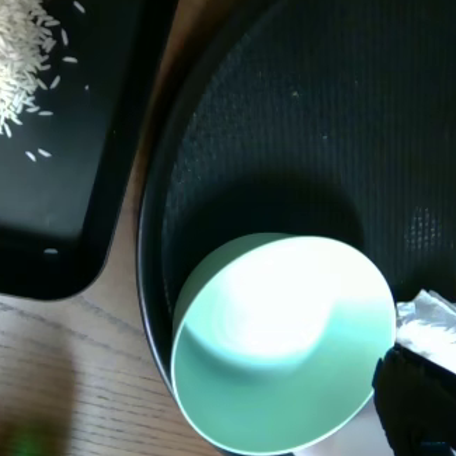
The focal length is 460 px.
Prompt: Is the shallow black tray seen at (31, 256) less than 20 centimeters away from the gripper tips or not? True or false?
Response: True.

Prompt: How much approach distance remains between the fingertips and the mint-green bowl seen at (284, 312), in centimetres?
Response: ~15 centimeters.

Prompt: Where does the mint-green bowl seen at (284, 312) sit, left or right, with respect to the gripper?
Response: Right.

